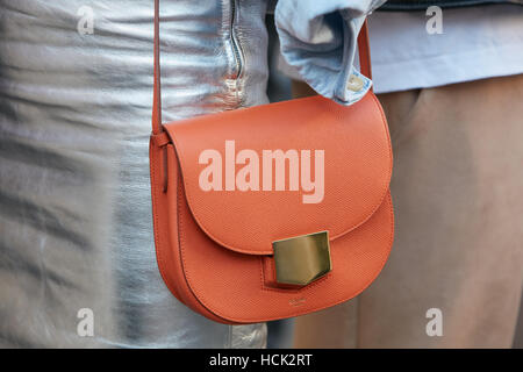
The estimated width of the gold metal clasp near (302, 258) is 0.059 m.
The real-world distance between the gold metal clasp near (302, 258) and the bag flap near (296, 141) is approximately 0.119 m.
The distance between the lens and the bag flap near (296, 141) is 0.929 m.
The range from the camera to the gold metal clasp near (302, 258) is 0.933 m.
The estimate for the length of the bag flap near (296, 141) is 0.210 m.
